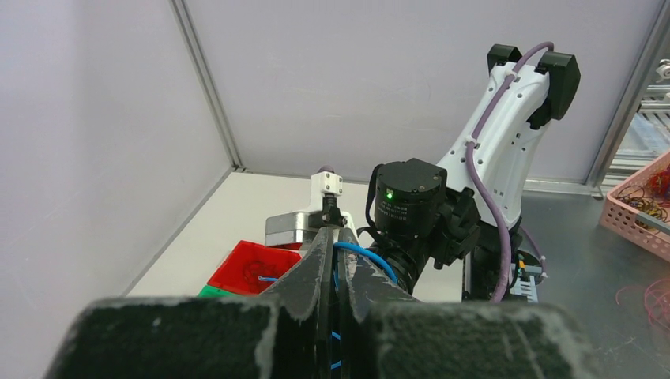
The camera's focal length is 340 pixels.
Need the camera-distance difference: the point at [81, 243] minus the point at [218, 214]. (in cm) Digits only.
-25.4
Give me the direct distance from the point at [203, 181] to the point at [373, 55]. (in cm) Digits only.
59.7
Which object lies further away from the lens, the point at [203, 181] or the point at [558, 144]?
point at [203, 181]
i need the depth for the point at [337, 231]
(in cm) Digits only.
24.6
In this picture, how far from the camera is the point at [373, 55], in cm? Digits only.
80.2
